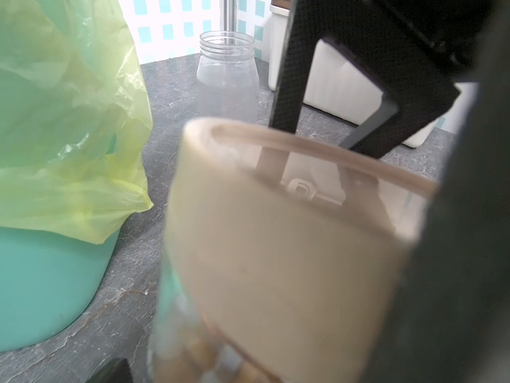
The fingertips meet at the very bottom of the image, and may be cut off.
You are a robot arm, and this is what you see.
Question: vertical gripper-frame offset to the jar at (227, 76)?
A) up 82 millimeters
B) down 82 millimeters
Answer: A

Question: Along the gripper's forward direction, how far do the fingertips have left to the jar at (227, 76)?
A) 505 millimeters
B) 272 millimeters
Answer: B

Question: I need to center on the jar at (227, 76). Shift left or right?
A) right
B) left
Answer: B

